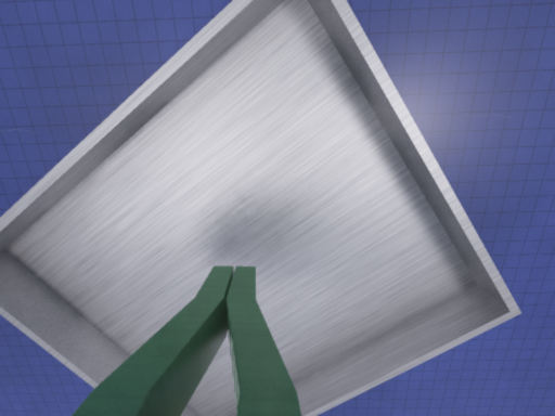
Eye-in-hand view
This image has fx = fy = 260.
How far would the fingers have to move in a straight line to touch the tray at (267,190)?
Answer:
0.056 meters
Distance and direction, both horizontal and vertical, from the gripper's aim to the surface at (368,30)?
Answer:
0.066 meters to the right, 0.121 meters up
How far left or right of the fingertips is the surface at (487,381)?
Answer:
0.182 meters to the right
